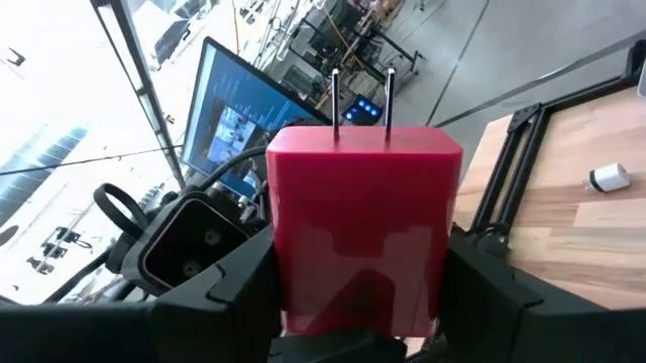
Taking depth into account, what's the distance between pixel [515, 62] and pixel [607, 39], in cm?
approximately 74 cm

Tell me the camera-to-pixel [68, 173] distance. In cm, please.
approximately 319 cm

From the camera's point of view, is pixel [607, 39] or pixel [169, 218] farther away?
pixel [607, 39]

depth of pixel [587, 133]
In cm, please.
approximately 57 cm

